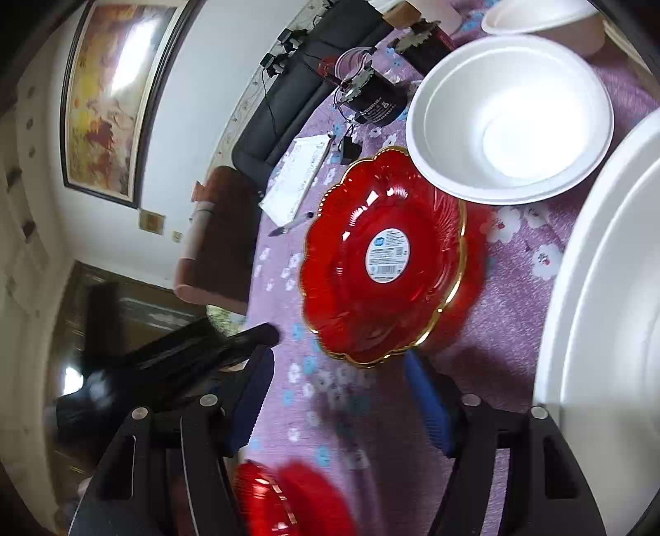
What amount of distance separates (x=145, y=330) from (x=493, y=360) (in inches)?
132.81

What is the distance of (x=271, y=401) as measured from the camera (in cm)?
28.4

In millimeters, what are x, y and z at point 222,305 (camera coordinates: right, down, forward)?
(-620, 121, 1292)

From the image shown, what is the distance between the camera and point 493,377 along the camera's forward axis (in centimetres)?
10.3

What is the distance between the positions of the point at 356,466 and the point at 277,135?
1.453m

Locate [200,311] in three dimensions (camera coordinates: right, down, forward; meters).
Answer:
(-1.810, 0.365, 3.026)

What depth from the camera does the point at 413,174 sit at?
0.508 feet

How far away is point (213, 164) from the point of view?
1564 millimetres

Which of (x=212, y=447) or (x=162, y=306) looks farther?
(x=162, y=306)

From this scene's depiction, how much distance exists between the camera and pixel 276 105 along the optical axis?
1.063 m

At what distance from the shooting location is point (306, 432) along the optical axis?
21.3 cm

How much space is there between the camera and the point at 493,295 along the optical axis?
0.375ft

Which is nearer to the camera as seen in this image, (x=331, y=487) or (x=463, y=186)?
(x=463, y=186)

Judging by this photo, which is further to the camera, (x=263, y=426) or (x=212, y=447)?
(x=263, y=426)

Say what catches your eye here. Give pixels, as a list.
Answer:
- large white bowl (611, 309)

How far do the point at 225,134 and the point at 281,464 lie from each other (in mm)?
1802

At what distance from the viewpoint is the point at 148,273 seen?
2614mm

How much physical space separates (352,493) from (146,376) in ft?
0.537
